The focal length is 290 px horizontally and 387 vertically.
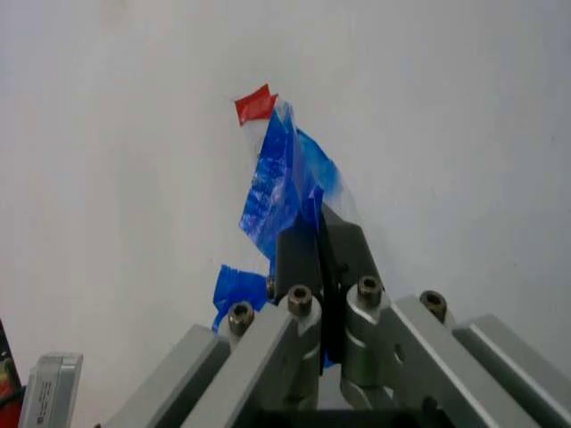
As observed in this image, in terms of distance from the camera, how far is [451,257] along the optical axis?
1.206 ft

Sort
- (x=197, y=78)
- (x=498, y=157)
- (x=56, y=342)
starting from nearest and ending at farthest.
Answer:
1. (x=498, y=157)
2. (x=197, y=78)
3. (x=56, y=342)

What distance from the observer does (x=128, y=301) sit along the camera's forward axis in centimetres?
57.5

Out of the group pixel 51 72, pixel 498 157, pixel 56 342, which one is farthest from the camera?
pixel 56 342

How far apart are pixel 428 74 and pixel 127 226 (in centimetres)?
51.9

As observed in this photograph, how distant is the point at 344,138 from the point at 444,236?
0.157 m

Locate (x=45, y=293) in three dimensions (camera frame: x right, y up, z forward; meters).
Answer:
(-0.551, -0.137, 0.668)

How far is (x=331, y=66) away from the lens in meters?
0.370

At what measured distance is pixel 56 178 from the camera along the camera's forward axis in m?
0.579

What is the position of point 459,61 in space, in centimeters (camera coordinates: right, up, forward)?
(20.0, 13.0, 32.5)

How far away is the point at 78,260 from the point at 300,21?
1.867 ft

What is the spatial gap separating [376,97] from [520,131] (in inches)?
6.21

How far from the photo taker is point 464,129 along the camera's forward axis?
1.101 feet

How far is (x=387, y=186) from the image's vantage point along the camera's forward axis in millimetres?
375

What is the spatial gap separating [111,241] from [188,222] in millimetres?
187

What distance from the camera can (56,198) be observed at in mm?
589

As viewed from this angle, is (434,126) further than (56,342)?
No

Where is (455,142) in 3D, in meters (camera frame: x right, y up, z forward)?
(0.205, 0.065, 0.341)

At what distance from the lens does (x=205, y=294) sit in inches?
19.95

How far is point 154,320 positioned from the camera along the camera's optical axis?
0.562 metres

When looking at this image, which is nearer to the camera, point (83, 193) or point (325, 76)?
point (325, 76)

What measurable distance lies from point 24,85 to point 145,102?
0.316m

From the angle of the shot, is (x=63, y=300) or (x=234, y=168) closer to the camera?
(x=234, y=168)
